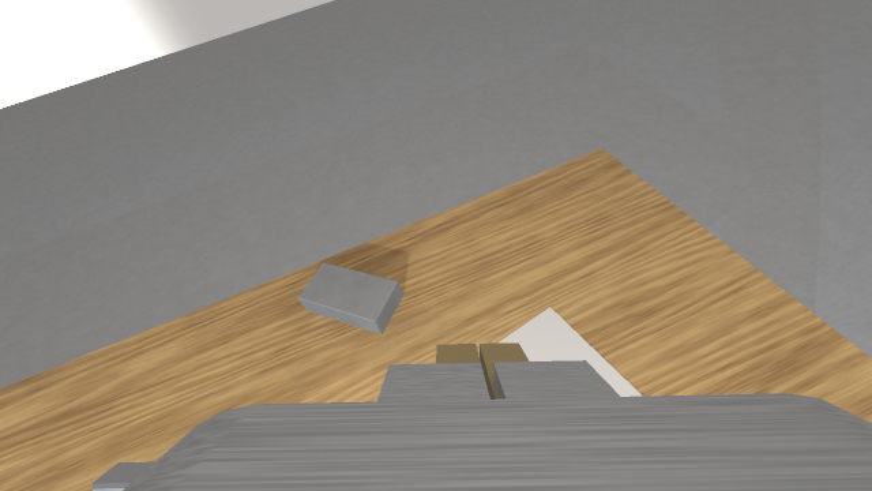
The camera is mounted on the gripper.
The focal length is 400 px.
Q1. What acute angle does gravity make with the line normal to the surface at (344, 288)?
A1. 0°

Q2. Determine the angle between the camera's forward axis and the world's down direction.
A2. 43°

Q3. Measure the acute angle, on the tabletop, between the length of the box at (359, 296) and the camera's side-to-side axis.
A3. 23°

